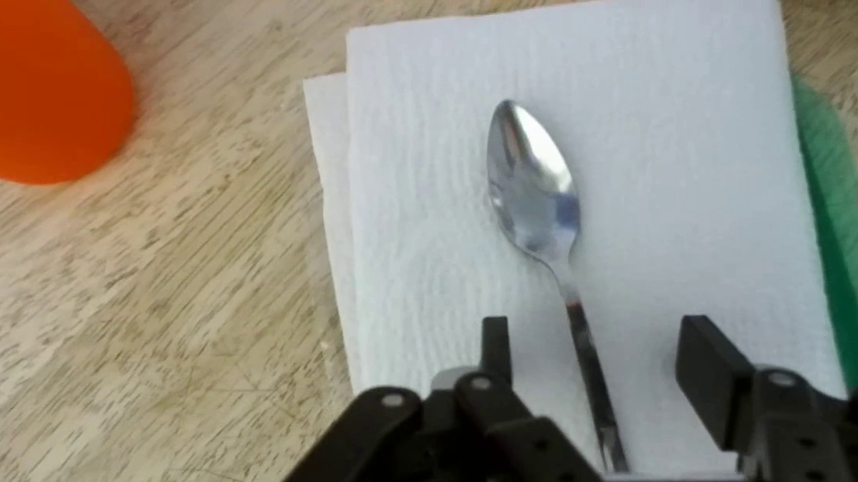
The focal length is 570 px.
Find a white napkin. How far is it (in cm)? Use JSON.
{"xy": [651, 82], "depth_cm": 18.8}
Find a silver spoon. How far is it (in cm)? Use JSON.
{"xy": [534, 195], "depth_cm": 17.9}
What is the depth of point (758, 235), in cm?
17.9
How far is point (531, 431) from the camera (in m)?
0.10
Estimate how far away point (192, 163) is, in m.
0.20
